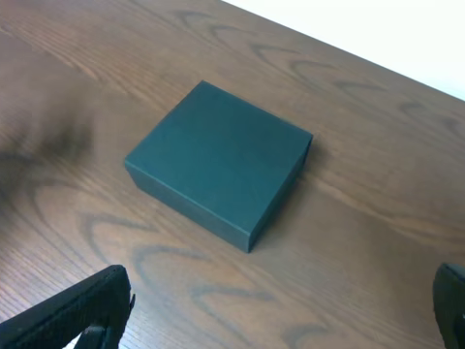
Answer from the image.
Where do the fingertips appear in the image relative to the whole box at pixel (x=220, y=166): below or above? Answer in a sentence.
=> The fingertips appear below the whole box at pixel (x=220, y=166) in the image.
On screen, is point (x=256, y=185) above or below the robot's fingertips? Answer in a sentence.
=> In the frame, point (x=256, y=185) is above the robot's fingertips.
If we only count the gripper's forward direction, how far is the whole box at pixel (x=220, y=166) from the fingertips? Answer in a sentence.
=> The fingertips would come level with the whole box at pixel (x=220, y=166) after a forward move of 32.0 cm.
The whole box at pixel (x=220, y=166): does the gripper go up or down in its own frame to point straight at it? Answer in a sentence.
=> For pointing at the whole box at pixel (x=220, y=166), the required vertical shift in gripper coordinates is down.
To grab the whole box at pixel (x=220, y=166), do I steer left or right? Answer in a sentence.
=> To line up with the whole box at pixel (x=220, y=166), the gripper must shift left.
